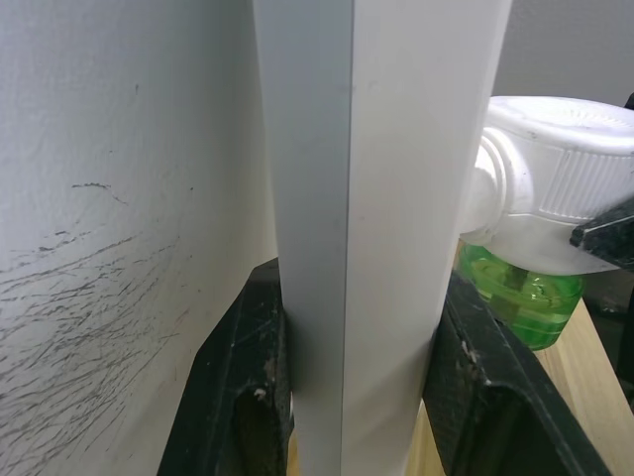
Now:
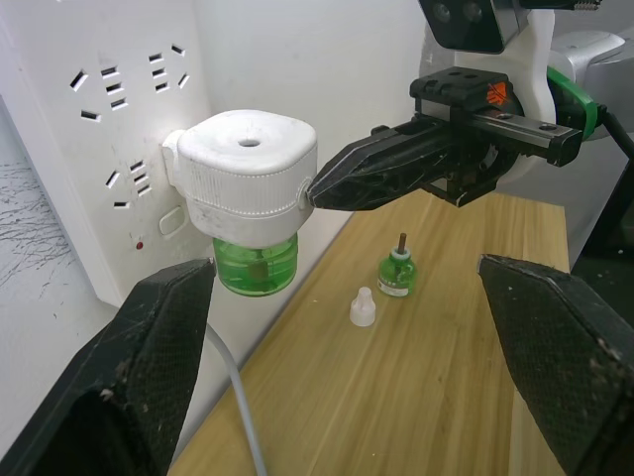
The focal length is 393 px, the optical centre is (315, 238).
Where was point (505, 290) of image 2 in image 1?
on the gripper
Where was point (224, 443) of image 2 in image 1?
out of view
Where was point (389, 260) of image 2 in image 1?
hidden
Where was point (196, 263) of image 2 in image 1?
on the gripper
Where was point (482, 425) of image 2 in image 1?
out of view
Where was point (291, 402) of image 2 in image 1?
out of view
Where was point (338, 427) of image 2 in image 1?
out of view
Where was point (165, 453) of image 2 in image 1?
on the gripper
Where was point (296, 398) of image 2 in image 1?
out of view
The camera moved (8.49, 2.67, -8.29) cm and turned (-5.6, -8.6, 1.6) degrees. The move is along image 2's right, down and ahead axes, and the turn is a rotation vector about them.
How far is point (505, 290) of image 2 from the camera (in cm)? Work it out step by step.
In image 1: it moves with the camera, so can't triangulate
Depth ~ 8.8 cm
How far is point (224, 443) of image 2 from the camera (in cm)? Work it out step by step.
In image 1: out of view, so can't triangulate
Depth ~ 32.8 cm
